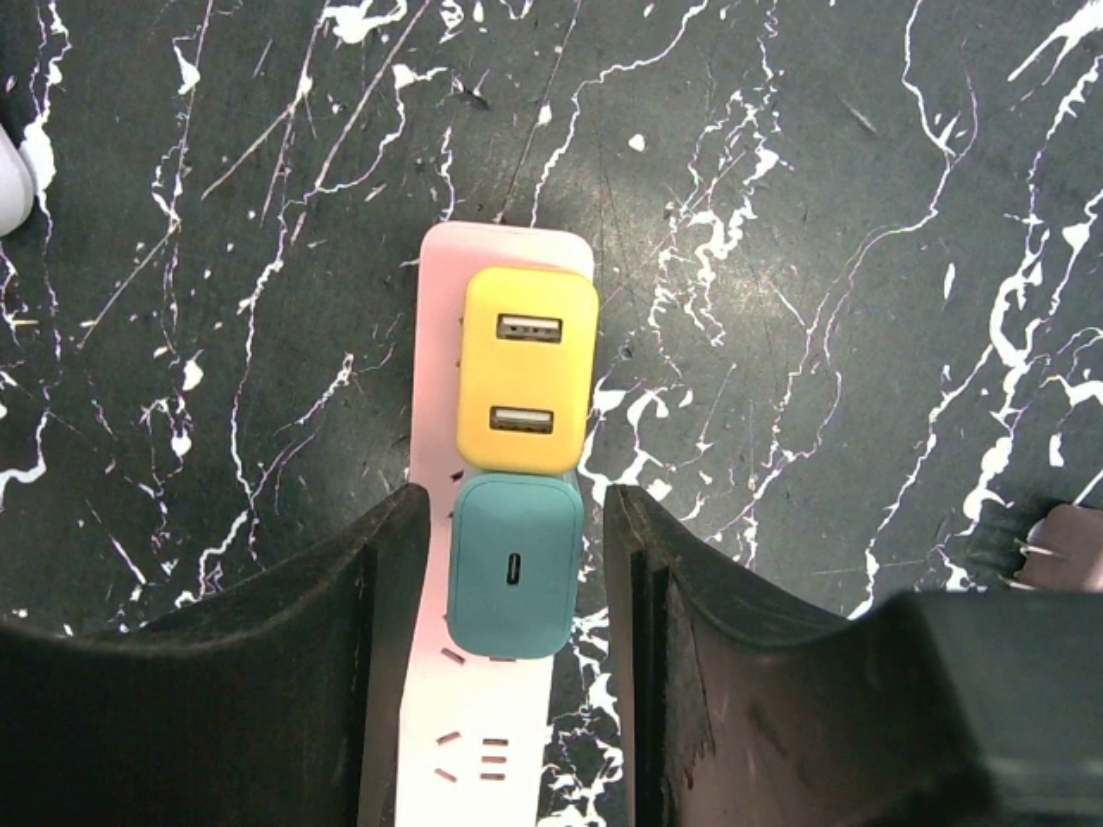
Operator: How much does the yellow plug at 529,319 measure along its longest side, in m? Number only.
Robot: 0.040
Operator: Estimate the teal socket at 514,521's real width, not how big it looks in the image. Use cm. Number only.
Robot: 2.7
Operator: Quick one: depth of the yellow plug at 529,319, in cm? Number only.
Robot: 12.9
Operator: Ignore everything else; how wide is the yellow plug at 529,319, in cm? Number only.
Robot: 2.5
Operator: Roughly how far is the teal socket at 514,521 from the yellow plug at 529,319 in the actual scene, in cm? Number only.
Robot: 4.2
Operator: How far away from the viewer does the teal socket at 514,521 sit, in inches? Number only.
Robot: 5.5
